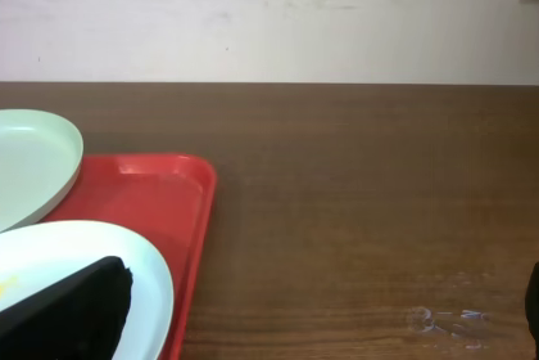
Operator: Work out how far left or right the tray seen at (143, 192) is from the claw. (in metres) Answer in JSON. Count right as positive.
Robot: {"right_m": -0.171}
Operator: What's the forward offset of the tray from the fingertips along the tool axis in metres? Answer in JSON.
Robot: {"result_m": 0.252}
